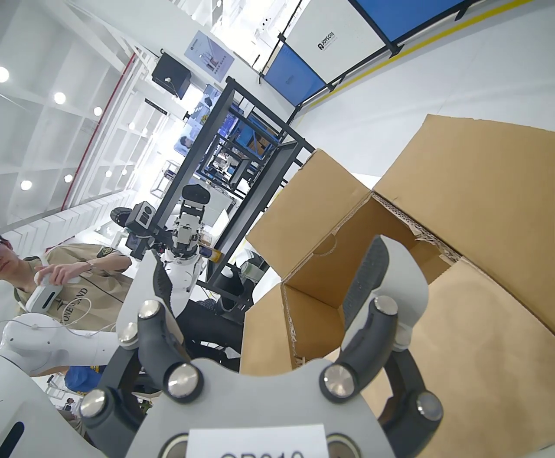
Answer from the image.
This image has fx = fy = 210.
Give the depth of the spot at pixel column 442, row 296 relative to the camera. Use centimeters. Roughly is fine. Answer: 17
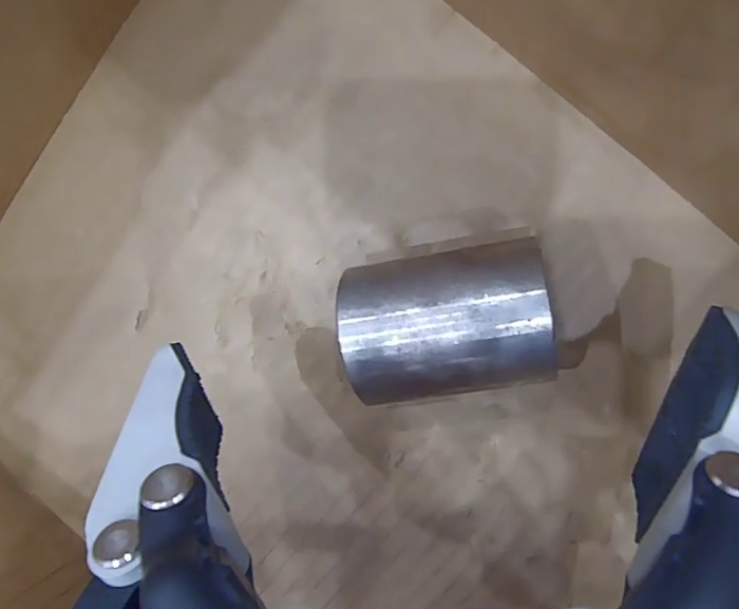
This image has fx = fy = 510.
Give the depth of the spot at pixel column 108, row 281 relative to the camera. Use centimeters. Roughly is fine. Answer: 18
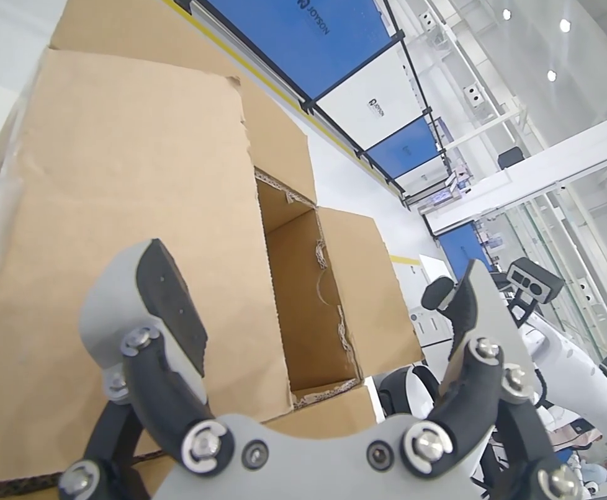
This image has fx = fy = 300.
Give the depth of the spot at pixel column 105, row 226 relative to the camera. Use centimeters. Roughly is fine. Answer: 15
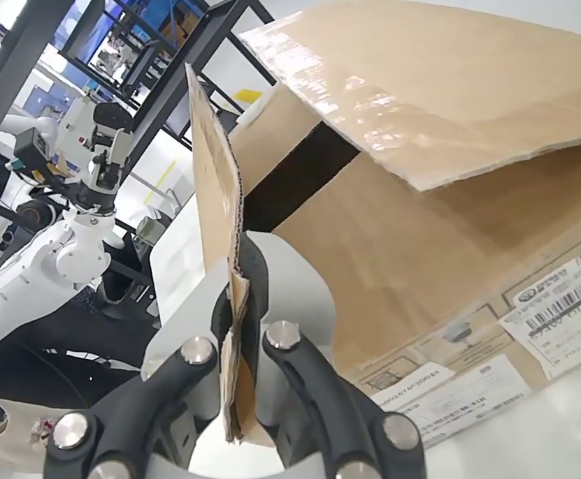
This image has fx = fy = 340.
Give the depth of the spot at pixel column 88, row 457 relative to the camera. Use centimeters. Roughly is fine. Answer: 6
